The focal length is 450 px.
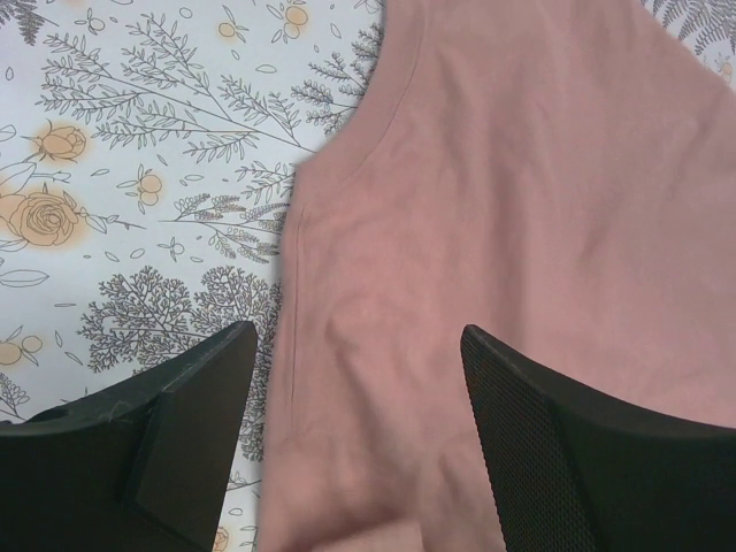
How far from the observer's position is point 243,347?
0.138 m

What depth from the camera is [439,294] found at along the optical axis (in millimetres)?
294

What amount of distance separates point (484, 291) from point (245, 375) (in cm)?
20.7

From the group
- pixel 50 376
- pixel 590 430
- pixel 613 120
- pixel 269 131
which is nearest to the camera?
pixel 590 430

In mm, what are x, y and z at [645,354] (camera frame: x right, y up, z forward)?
(225, -58, 350)

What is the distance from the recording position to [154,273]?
9.24 inches

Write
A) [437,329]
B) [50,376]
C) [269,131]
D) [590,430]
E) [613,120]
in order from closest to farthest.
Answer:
[590,430] → [50,376] → [269,131] → [437,329] → [613,120]

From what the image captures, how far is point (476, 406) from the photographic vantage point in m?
0.127

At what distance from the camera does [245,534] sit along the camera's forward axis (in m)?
0.244

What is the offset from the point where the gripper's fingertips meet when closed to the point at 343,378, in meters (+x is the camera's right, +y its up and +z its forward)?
(-0.008, -0.039, 0.110)

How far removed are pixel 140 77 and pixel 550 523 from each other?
264mm

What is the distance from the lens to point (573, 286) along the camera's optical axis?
1.085 feet

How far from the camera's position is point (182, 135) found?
0.241 m

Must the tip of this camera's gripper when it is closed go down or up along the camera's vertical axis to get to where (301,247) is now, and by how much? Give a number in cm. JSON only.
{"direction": "up", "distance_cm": 3.6}

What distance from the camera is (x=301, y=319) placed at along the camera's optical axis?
0.259 metres

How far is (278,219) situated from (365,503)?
17.0 centimetres

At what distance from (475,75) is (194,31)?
17.8 cm

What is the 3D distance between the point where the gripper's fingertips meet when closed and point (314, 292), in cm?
11.6

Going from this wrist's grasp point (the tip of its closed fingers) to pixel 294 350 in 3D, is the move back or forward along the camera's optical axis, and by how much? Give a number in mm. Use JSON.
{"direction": "forward", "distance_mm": 109}

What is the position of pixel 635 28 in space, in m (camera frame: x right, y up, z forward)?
(0.214, 0.195, 0.345)

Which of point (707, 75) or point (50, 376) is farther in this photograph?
point (707, 75)

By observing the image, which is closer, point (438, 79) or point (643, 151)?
point (438, 79)

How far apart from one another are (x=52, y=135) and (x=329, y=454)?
0.221 m

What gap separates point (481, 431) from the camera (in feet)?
0.407

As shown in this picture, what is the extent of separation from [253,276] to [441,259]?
4.80 inches

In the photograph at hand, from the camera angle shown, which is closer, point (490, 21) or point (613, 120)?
point (490, 21)

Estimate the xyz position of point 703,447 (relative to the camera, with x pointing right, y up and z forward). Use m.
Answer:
(0.034, -0.017, 0.044)
